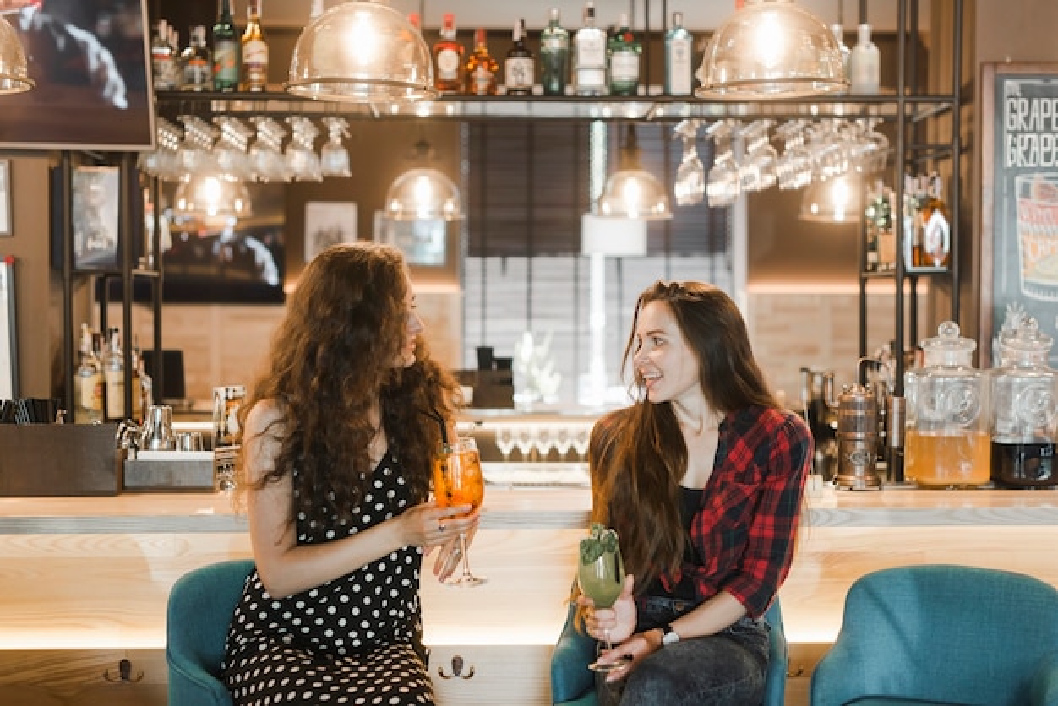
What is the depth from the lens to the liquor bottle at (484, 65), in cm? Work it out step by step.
Edge pixels: (481, 28), (481, 95)
True span across the view ≈ 23.1 cm
Span in pixels = 95 - 28 = 67 px
Focal length ≈ 1380 px
Depth = focal length * true span / span in pixels = 1380 * 23.1 / 67 = 475.8 cm
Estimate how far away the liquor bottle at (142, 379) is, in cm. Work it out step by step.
Edge pixels: (138, 337), (138, 422)
True span across the view ≈ 31.8 cm
Span in pixels = 422 - 337 = 85 px
Depth = focal length * true span / span in pixels = 1380 * 31.8 / 85 = 516.3 cm
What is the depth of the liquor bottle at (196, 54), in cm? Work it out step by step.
Edge pixels: (195, 26), (197, 91)
True span across the view ≈ 21.9 cm
Span in pixels = sqrt((197 - 195)^2 + (91 - 26)^2) = 65 px
Depth = focal length * true span / span in pixels = 1380 * 21.9 / 65 = 465.0 cm
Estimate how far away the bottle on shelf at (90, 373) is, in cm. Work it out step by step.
Edge pixels: (86, 323), (88, 423)
True span across the view ≈ 32.7 cm
Span in pixels = sqrt((88 - 86)^2 + (423 - 323)^2) = 100 px
Depth = focal length * true span / span in pixels = 1380 * 32.7 / 100 = 451.3 cm
